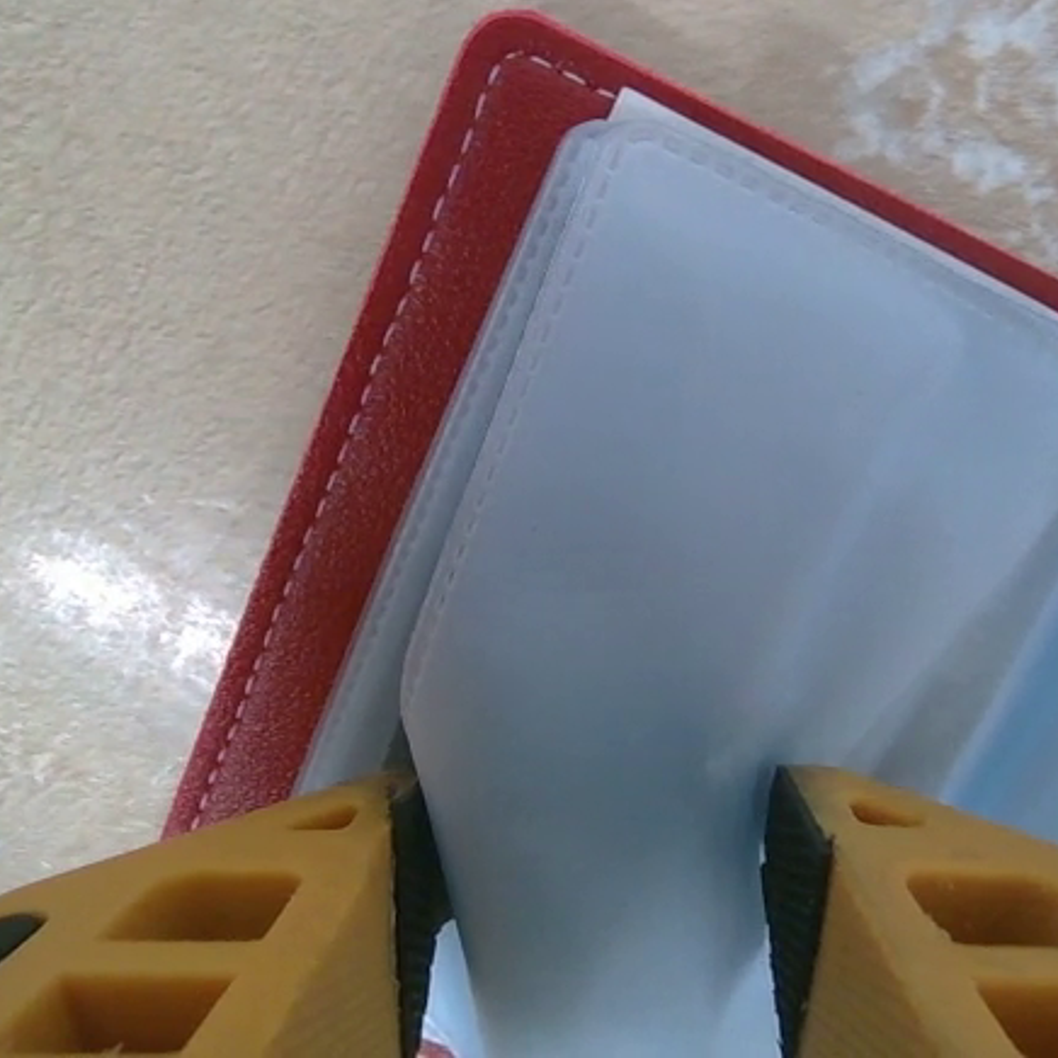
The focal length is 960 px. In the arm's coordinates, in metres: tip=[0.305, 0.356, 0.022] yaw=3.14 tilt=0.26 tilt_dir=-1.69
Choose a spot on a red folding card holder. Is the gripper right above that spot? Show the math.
Red folding card holder: pixel (532, 81)
Going straight down, the gripper lands at: (605, 814)
Error right in the image ≈ -0.006 m
Error up in the image ≈ 0.068 m
Image right, in the arm's axes = (cos(yaw), sin(yaw)) = (cos(3.14), sin(3.14)) = (-1.000, 0.002)
Image up, in the arm's axes = (-sin(yaw), cos(yaw)) = (-0.002, -1.000)
Move = error right * image right + error up * image up = -0.006 * (-1.000, 0.002) + 0.068 * (-0.002, -1.000) = (0.006, -0.068) m
New position = tip + move = (0.305, 0.356) + (0.006, -0.068) = (0.311, 0.288) m
Length of the move = sqrt(0.006^2 + (-0.068)^2) = 0.068 m
Lined up (within 0.02 m)? 0.068 >= 0.02, so no
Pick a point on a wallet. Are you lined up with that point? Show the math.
Wallet: pixel (714, 474)
Going straight down, the gripper lands at: (605, 814)
Error right in the image ≈ 0.009 m
Error up in the image ≈ 0.035 m
Image right, in the arm's axes = (cos(yaw), sin(yaw)) = (cos(3.14), sin(3.14)) = (-1.000, 0.002)
Image up, in the arm's axes = (-sin(yaw), cos(yaw)) = (-0.002, -1.000)
Move = error right * image right + error up * image up = 0.009 * (-1.000, 0.002) + 0.035 * (-0.002, -1.000) = (-0.009, -0.035) m
New position = tip + move = (0.305, 0.356) + (-0.009, -0.035) = (0.296, 0.321) m
Length of the move = sqrt((-0.009)^2 + (-0.035)^2) = 0.036 m
Lined up (within 0.02 m)? 0.036 >= 0.02, so no
